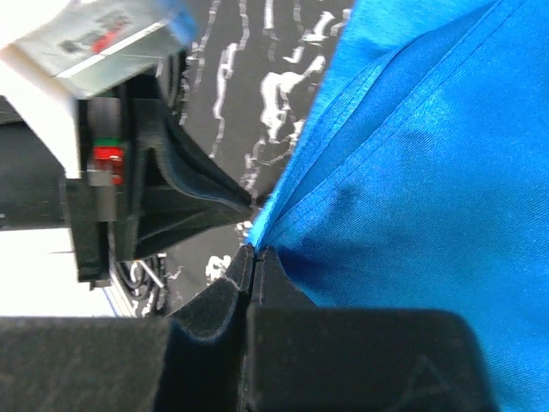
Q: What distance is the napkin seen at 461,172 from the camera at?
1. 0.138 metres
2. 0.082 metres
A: 1
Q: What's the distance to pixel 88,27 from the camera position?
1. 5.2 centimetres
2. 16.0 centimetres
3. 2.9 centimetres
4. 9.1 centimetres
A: 4
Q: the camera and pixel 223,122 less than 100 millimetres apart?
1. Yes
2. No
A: 2
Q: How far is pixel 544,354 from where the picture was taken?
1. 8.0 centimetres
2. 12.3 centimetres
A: 2
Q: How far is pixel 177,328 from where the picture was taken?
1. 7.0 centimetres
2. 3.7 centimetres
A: 2
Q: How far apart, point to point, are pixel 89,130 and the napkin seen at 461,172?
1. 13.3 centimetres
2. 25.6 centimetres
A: 1
